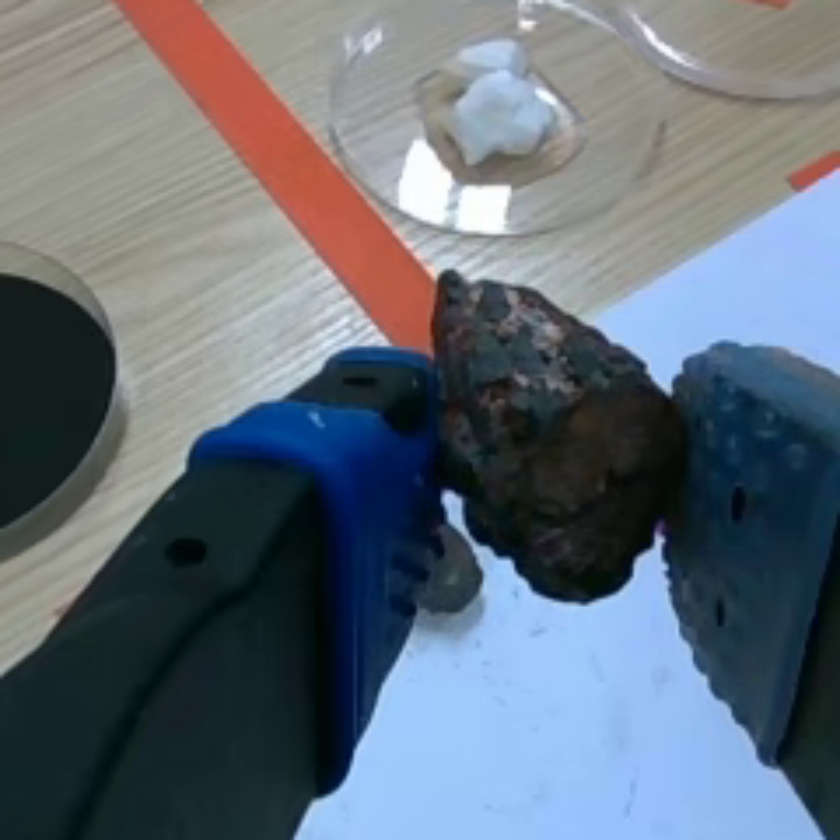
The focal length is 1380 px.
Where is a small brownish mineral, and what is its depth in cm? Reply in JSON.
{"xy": [561, 439], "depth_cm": 12.7}
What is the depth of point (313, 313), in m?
0.346
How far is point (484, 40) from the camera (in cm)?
39.3
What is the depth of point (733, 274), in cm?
35.2
